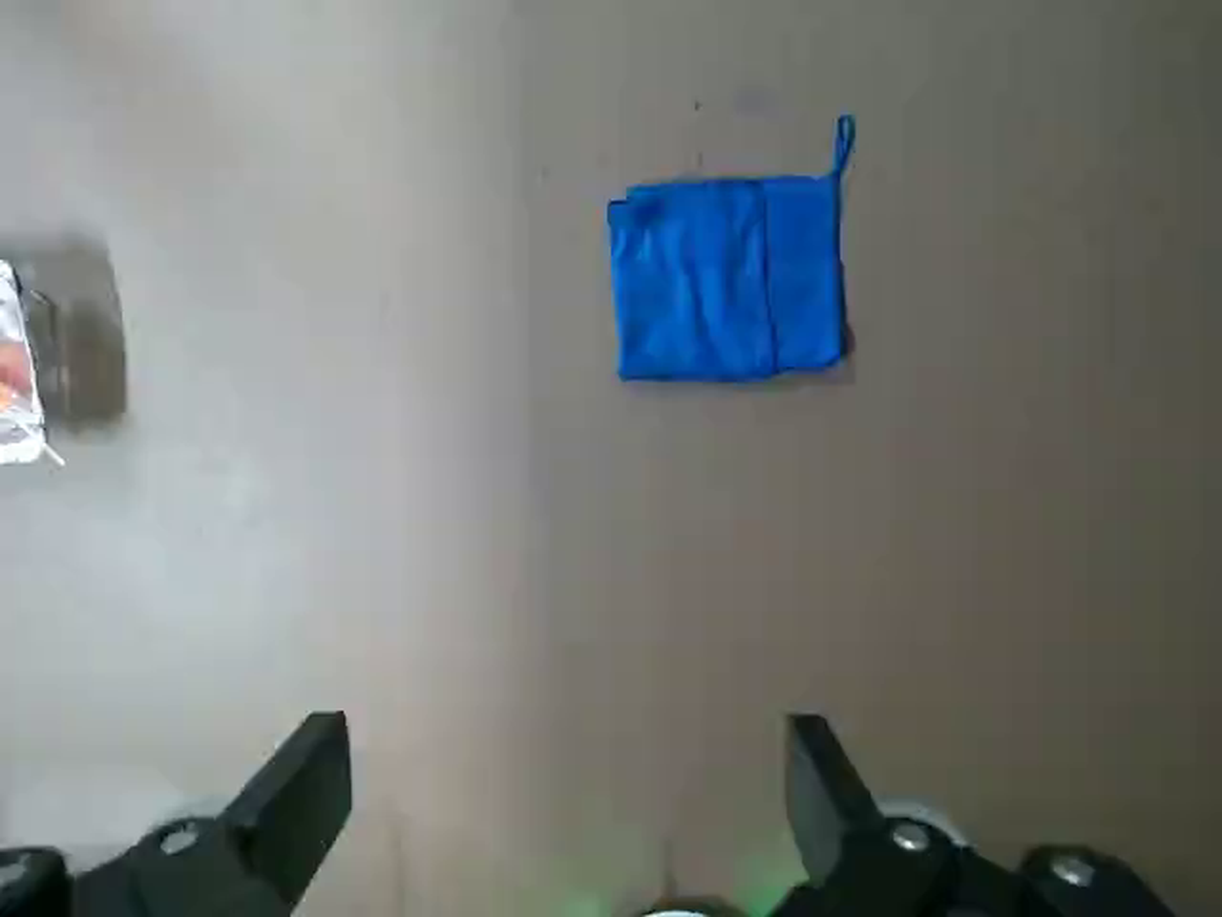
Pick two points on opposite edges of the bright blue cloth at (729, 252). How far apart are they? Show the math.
True size ≈ 17.2 cm
Endpoints: (611, 261), (839, 244)
Size in the image = sqrt((839 - 611)^2 + (261 - 244)^2) = 229 px
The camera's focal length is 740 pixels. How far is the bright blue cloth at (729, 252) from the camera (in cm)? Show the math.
Depth = focal length * true size / size in the image = 740 * 17.2 / 229 = 55.6 cm
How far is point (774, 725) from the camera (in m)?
0.621
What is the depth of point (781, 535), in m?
0.595
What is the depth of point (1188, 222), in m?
0.547
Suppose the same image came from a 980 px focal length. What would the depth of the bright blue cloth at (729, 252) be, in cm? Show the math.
Depth = focal length * true size / size in the image = 980 * 17.2 / 229 = 73.6 cm
